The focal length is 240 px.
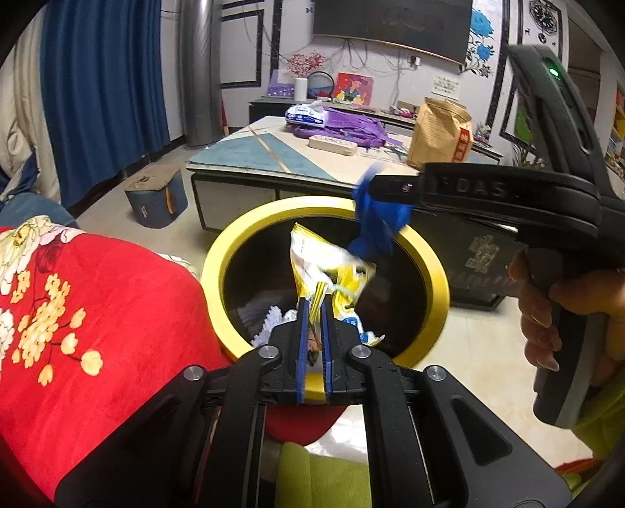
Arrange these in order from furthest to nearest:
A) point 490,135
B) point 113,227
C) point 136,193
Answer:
point 490,135 → point 113,227 → point 136,193

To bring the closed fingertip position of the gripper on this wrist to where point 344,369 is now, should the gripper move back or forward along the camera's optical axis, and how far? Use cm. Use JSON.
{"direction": "back", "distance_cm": 5.7}

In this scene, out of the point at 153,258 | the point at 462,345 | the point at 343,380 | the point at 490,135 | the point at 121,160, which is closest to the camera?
the point at 343,380

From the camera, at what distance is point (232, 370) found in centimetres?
6.7

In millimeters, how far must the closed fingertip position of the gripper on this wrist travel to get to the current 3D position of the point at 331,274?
41

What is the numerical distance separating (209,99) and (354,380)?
2.308 metres

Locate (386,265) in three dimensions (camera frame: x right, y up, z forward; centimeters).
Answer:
(10.8, -2.4, 34.1)

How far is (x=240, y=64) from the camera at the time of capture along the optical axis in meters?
1.661

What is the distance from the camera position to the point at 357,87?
5.274ft

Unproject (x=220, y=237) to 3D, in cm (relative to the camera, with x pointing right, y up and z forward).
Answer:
(-10.9, 1.4, 27.3)

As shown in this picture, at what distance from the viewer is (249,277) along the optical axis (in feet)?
1.051

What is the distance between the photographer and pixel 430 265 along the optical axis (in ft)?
0.856

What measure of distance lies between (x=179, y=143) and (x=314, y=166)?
2019 millimetres

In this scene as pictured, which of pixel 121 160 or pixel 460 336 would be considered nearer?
pixel 460 336

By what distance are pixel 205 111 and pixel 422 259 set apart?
220.0 centimetres

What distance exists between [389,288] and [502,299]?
0.798 m

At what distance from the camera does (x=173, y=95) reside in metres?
1.606

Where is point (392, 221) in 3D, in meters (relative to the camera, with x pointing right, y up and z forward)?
(0.057, 0.019, 0.165)

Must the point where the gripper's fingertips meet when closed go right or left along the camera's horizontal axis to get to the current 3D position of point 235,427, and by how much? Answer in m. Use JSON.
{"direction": "left", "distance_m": 0.019}

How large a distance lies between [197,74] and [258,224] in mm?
2057

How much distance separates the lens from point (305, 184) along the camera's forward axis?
1.983 feet

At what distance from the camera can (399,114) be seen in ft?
5.174

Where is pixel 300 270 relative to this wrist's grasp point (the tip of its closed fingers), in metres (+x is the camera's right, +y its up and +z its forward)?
(-0.007, 0.020, 0.033)

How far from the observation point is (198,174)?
660 mm

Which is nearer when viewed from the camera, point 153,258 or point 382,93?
point 153,258

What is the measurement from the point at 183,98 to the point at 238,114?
59.0cm
